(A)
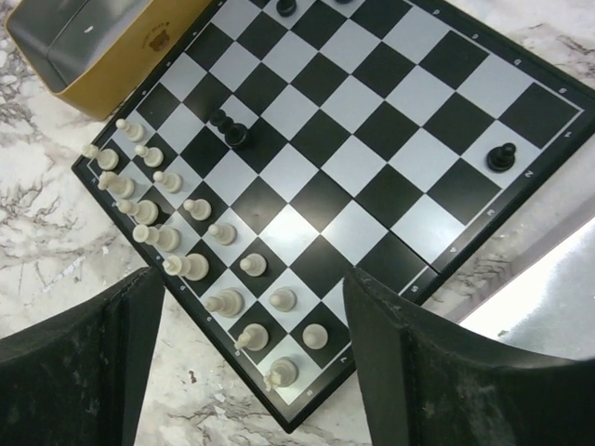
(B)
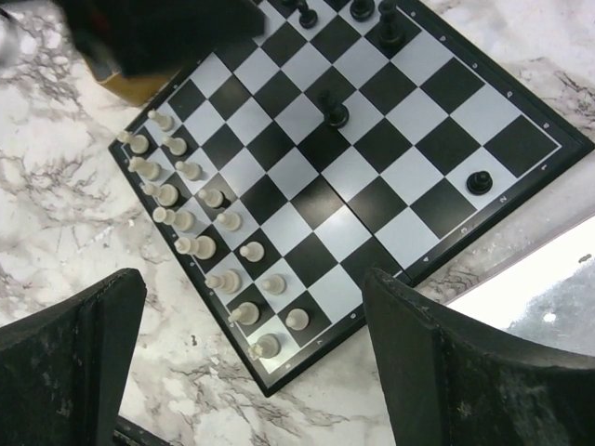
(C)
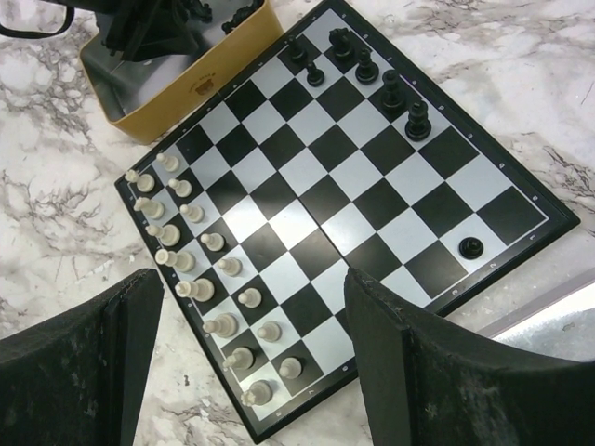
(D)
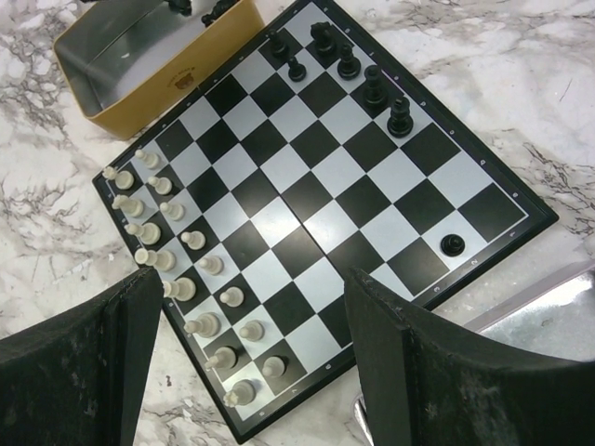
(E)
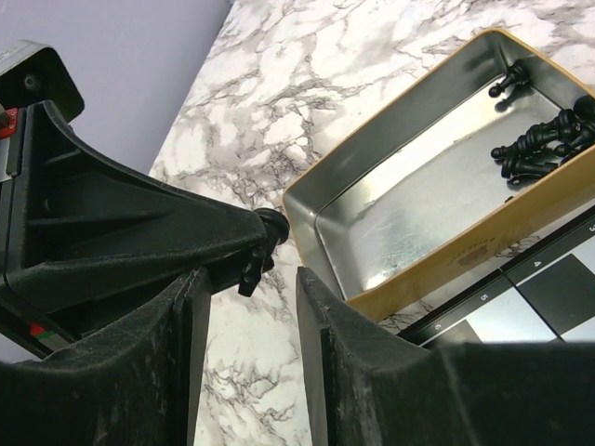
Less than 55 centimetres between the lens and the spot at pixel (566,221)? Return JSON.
{"result": true}
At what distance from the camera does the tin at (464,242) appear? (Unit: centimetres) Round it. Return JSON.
{"result_cm": 23}
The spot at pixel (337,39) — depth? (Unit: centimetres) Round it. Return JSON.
{"result_cm": 45}
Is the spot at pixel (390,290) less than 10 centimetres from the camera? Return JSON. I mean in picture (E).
{"result": false}
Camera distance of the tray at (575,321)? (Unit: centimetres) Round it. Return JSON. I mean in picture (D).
{"result_cm": 28}
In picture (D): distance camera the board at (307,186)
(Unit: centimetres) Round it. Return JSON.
{"result_cm": 33}
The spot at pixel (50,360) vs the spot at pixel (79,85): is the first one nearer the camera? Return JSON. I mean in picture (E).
{"result": true}
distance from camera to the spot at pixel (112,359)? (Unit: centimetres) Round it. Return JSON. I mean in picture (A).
{"result_cm": 10}
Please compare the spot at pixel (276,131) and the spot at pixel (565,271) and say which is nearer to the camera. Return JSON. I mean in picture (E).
{"result": "spot at pixel (565,271)"}
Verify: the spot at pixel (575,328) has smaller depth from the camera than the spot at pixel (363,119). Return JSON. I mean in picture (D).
{"result": true}
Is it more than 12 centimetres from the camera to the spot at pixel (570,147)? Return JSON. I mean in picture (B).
{"result": true}
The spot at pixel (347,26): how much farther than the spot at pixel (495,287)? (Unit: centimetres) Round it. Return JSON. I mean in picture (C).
{"result_cm": 6}
